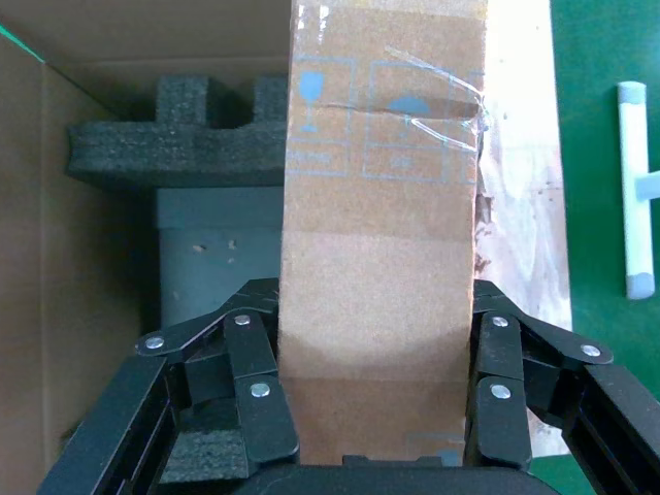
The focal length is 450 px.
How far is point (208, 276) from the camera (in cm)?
44.7
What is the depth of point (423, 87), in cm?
11.2
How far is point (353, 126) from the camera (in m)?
0.112
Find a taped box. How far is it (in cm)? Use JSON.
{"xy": [385, 126], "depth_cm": 11.2}
